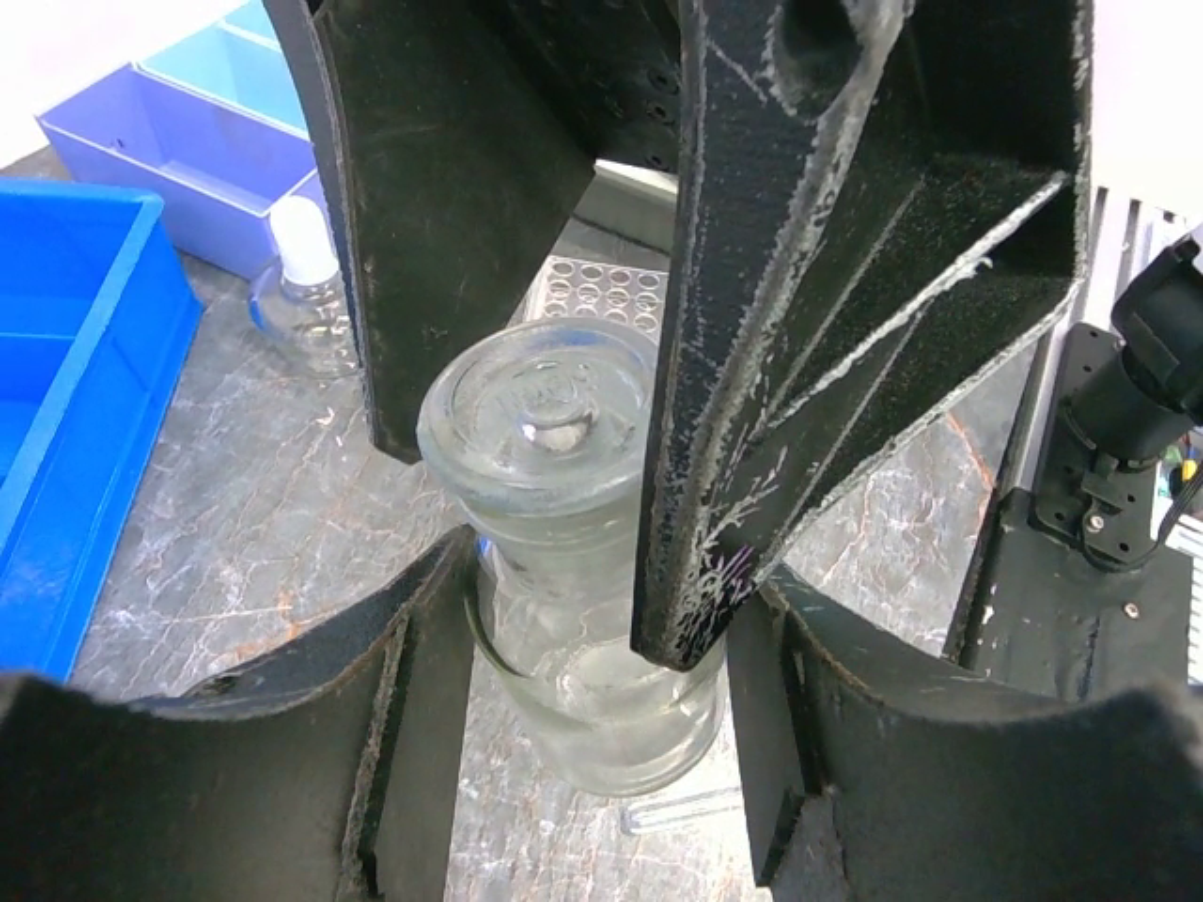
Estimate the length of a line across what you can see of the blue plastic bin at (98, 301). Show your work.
True size ≈ 21.6 cm
Opposite edges: (100, 188), (100, 587)
Size in pixels = 587 − 188 = 399 px
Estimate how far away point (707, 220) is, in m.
0.072
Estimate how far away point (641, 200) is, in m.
0.510
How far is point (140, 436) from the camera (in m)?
0.400
